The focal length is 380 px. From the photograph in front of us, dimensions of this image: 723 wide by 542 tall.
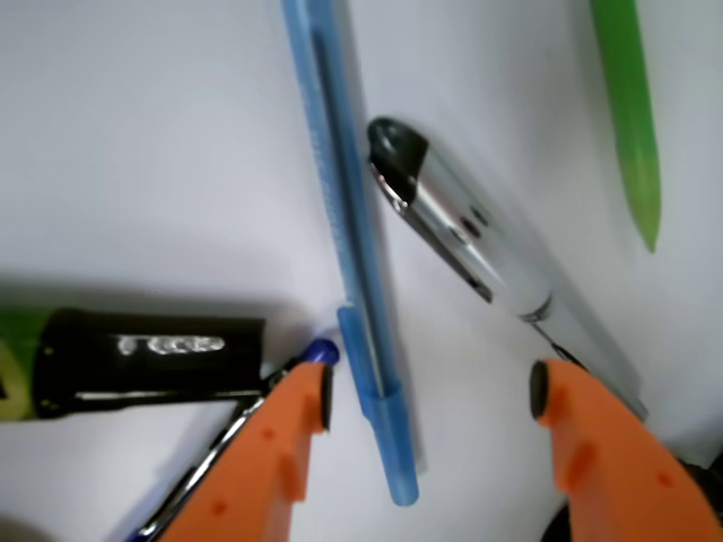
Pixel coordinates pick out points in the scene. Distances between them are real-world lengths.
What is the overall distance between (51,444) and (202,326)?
0.044 metres

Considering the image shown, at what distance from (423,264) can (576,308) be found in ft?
0.174

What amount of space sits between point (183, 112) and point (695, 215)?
0.137 metres

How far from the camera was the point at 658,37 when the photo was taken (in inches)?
3.54

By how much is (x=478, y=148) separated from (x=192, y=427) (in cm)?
9.0

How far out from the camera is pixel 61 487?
8.3 centimetres

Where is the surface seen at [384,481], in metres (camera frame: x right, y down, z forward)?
(0.003, 0.061, 0.115)

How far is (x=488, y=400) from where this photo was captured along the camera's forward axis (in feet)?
0.378

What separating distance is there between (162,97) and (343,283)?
48 millimetres

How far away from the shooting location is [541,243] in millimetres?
100

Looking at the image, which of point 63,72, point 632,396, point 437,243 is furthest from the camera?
point 632,396

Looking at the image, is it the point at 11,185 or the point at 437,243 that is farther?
the point at 437,243

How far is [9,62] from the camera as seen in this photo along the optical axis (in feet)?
0.188

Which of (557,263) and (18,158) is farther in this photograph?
(557,263)

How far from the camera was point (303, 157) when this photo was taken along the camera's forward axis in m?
0.075

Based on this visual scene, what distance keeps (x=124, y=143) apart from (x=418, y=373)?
0.269 feet

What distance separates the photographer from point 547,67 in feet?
0.277

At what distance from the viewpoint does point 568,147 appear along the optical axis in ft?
0.305

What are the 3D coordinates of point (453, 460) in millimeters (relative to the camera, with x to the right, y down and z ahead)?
(25, 57, 120)

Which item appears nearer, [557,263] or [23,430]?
[23,430]

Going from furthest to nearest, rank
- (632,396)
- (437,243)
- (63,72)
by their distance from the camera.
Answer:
(632,396) → (437,243) → (63,72)

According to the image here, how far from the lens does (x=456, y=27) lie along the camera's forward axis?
7.6cm

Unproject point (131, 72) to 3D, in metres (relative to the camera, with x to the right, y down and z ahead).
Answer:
(-0.040, -0.034, 0.063)
